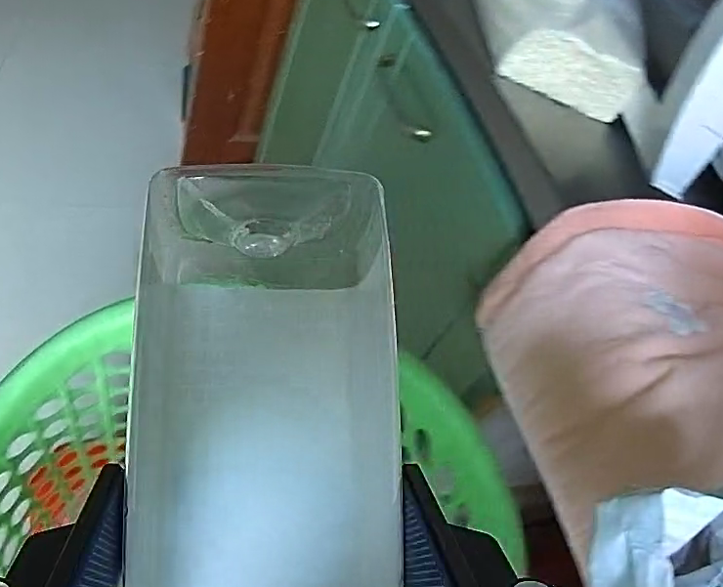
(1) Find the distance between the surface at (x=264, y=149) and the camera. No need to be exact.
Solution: It's 48 in away.
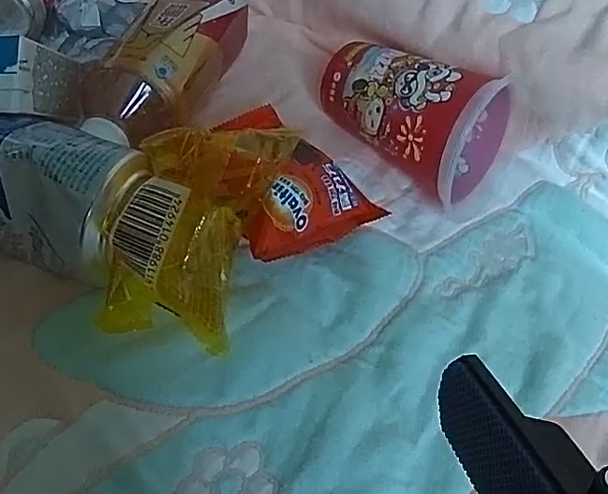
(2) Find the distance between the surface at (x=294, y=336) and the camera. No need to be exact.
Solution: It's 11 in away.
